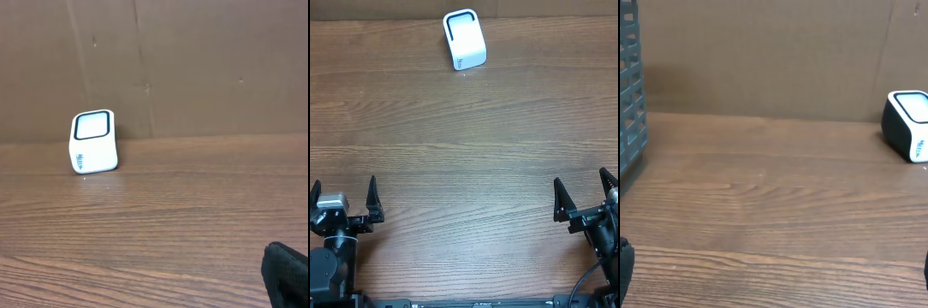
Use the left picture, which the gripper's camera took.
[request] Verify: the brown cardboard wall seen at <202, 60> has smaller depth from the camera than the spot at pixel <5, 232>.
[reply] no
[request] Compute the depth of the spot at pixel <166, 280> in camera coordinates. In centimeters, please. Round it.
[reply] 30 centimeters
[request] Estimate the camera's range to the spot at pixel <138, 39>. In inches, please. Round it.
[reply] 22 inches
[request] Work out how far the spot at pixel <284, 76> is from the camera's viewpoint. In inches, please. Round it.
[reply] 21 inches
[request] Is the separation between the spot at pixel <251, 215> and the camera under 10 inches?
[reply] no
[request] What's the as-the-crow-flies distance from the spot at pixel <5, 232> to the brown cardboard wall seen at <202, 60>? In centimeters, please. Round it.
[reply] 47 centimeters
